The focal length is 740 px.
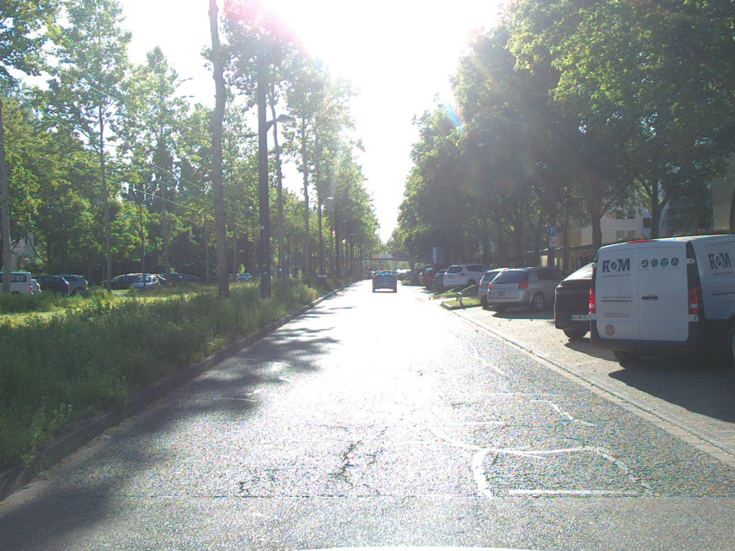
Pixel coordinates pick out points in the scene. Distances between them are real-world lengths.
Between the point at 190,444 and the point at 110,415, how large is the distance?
1058 millimetres

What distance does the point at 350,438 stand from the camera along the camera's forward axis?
682cm

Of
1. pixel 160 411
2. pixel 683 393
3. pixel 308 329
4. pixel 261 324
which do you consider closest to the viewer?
pixel 160 411

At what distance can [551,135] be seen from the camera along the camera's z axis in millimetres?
39659

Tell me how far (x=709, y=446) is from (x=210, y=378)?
261 inches

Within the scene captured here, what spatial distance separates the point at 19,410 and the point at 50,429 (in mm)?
829

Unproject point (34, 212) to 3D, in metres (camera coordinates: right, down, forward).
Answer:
(-23.81, -4.30, 53.97)

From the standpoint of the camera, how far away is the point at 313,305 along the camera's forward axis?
1208 inches

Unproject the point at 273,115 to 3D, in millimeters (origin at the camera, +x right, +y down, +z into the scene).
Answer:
(-3714, -6030, 29614)

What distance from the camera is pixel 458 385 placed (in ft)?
32.9

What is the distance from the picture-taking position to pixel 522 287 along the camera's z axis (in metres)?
24.3

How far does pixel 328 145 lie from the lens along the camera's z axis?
53963 millimetres

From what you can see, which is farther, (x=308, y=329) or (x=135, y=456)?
(x=308, y=329)

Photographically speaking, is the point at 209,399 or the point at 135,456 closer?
the point at 135,456

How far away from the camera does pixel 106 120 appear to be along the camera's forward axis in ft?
140

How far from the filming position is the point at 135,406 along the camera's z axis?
788 centimetres

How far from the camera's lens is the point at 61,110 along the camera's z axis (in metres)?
39.3

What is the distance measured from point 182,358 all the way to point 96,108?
1296 inches

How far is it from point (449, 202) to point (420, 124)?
25.2 ft

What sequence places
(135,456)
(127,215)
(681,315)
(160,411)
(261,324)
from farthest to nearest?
1. (127,215)
2. (261,324)
3. (681,315)
4. (160,411)
5. (135,456)

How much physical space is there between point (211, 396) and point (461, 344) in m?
7.34

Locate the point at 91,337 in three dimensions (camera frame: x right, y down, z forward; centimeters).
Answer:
(-397, 85, 1084)

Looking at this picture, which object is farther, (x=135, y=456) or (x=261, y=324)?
(x=261, y=324)
